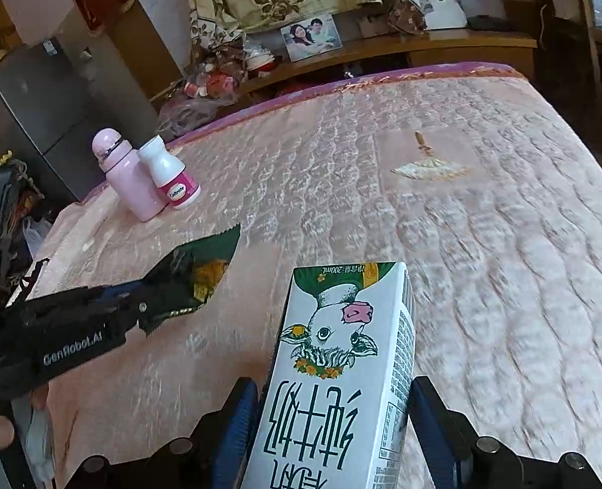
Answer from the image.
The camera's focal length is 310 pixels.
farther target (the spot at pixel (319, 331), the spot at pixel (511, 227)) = spot at pixel (511, 227)
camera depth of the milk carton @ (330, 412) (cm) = 8.3
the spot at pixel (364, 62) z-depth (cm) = 121.1
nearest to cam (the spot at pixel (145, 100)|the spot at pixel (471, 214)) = spot at pixel (471, 214)
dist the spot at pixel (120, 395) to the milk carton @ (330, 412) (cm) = 24.1
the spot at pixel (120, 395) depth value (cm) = 22.7
